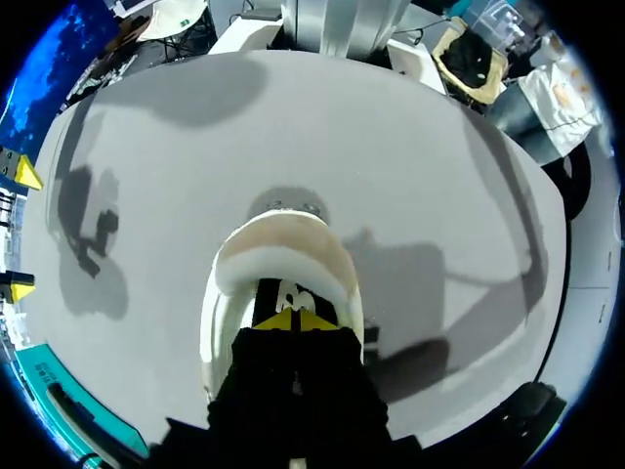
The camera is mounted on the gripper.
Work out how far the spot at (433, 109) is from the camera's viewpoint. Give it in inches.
7.8 inches

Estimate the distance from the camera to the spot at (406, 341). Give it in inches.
6.7 inches

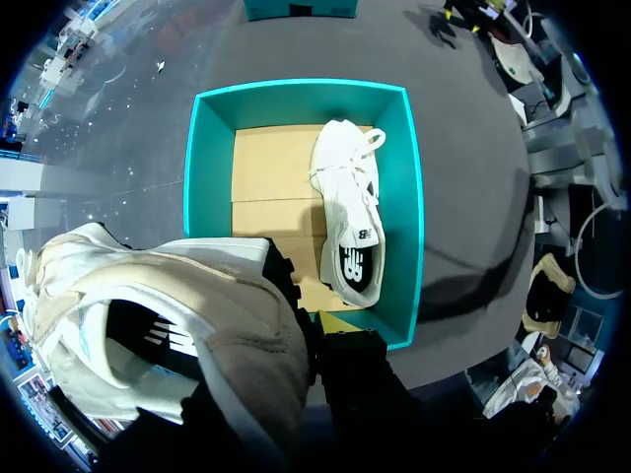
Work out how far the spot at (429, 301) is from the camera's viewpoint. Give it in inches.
15.2 inches

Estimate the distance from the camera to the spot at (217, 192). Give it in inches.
12.0 inches

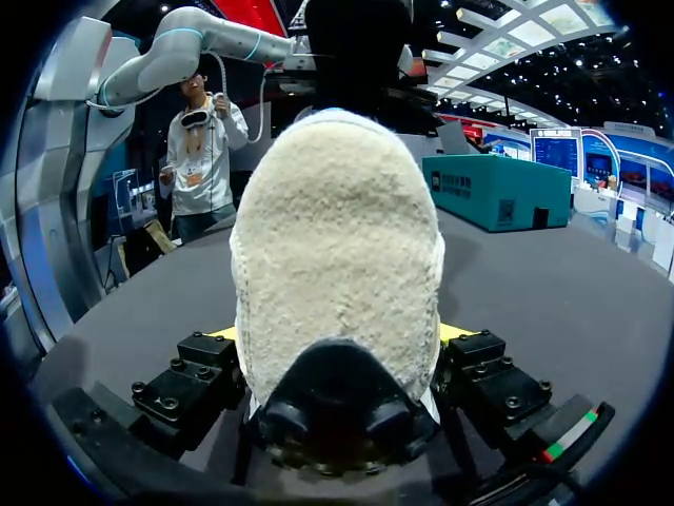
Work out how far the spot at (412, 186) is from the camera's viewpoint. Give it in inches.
2.5 inches

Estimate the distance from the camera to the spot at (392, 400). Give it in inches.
1.9 inches

